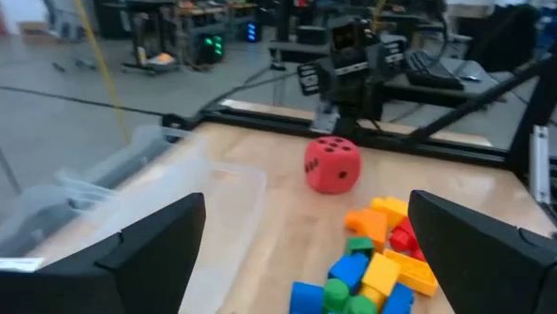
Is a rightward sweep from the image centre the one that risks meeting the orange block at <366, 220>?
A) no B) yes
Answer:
B
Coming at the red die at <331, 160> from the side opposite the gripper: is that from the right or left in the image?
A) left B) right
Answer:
B
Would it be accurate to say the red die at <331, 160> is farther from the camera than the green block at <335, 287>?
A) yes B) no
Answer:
A
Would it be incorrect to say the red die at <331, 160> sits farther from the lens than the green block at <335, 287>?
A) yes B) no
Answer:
B
